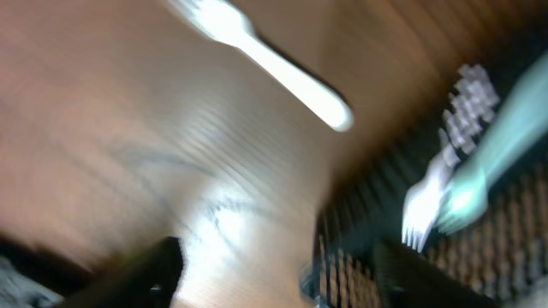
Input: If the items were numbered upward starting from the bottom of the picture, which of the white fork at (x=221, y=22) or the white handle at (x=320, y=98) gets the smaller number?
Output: The white handle.
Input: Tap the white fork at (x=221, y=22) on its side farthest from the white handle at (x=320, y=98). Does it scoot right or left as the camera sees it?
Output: Right.
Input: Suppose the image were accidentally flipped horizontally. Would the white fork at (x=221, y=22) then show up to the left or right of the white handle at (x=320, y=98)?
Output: Right.
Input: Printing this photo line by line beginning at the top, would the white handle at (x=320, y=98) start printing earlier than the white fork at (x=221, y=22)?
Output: No.
